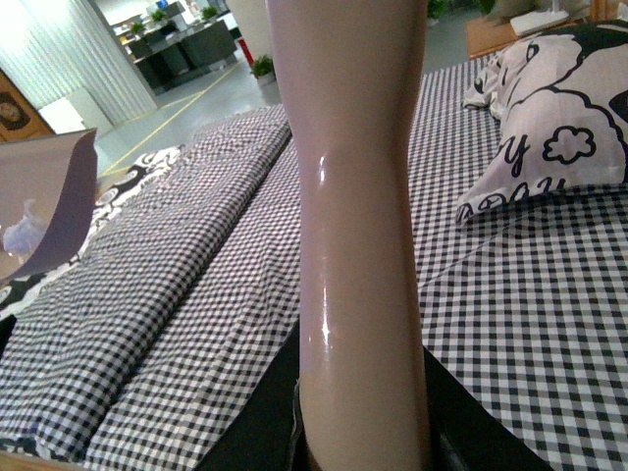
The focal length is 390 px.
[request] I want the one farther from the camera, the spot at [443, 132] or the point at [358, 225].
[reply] spot at [443, 132]
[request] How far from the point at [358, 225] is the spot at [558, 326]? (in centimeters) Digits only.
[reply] 56.8
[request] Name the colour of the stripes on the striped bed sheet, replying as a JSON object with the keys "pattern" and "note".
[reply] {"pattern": "checkered", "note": "The sheet isn't striped; it has a small dark and white check."}
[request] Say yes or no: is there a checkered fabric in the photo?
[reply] Yes, there is.
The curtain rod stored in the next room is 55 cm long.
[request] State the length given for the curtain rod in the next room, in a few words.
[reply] 55 cm
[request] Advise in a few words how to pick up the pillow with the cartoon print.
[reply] Pinch a corner and lift gently.
